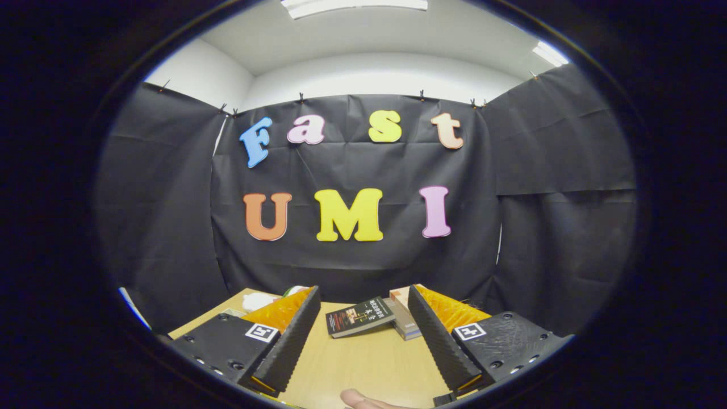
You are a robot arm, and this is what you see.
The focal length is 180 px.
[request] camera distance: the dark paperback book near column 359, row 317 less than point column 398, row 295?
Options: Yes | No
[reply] Yes
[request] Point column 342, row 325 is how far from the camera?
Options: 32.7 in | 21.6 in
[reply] 21.6 in
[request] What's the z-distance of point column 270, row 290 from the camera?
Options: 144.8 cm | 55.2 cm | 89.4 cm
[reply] 89.4 cm
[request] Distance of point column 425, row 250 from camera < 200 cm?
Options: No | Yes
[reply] Yes
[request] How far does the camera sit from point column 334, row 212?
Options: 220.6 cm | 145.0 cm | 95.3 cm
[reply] 95.3 cm
